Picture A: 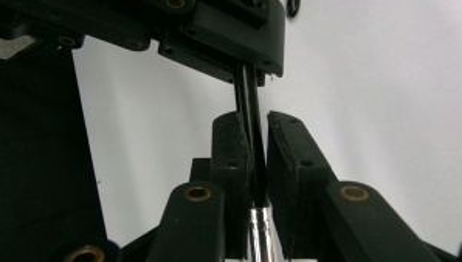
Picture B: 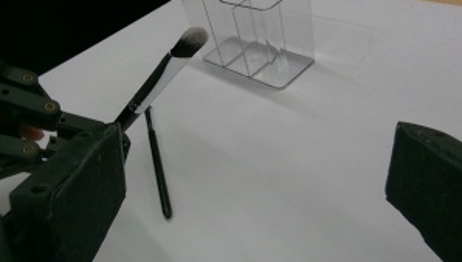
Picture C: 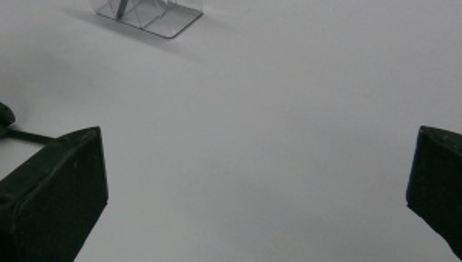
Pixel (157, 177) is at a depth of 237 millimeters.
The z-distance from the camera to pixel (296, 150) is 241 millimeters.
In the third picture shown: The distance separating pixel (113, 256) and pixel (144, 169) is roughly 62 millimeters.
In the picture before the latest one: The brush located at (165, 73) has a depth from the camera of 127 millimeters.
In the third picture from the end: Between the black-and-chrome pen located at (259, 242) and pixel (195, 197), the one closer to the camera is pixel (195, 197).
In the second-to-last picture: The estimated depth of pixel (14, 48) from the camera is 860 millimeters.
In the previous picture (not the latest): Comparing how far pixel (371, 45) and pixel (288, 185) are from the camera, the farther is pixel (371, 45).
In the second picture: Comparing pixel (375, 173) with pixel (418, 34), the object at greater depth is pixel (418, 34).
